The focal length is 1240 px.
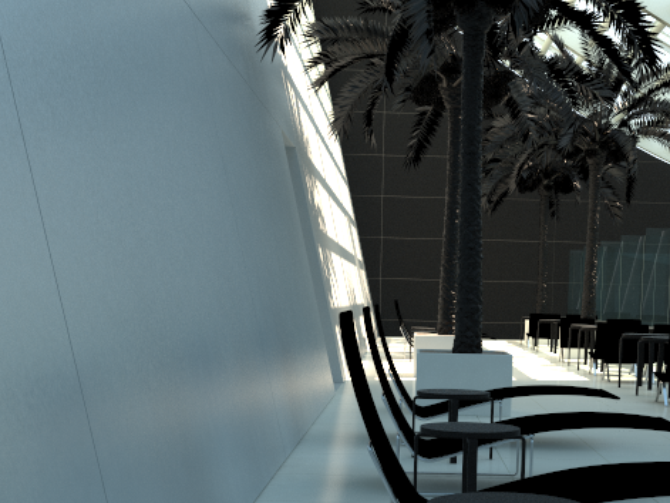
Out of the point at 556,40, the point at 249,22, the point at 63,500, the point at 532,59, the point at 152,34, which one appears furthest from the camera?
the point at 556,40

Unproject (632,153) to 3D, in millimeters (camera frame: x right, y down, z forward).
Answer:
(5822, -1898, 24560)

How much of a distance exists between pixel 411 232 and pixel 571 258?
5.24m

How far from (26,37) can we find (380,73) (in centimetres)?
1483

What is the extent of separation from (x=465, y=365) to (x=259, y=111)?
3.33 metres

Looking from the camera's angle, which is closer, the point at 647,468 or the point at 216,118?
the point at 647,468

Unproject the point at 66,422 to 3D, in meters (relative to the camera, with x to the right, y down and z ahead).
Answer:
(-0.84, 0.53, 3.88)

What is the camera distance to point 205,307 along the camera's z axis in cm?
701

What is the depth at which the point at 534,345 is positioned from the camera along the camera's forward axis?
30.1 metres

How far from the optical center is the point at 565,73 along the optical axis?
19666 mm

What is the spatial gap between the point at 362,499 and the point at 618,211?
28023mm

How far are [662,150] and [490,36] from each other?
23.0 m

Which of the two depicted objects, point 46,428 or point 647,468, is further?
point 647,468

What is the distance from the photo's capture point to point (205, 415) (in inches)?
246

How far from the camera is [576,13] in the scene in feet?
46.7

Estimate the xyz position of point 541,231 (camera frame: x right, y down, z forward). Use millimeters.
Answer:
(5743, -538, 34743)

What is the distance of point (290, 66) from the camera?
67.0ft

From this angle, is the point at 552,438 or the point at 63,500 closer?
the point at 63,500

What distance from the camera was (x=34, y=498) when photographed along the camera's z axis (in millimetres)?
3420

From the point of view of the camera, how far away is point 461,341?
525 inches

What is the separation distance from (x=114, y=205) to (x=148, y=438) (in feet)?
3.28

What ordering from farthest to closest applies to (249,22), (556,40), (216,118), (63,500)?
(556,40), (249,22), (216,118), (63,500)

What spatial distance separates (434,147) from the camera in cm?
3816
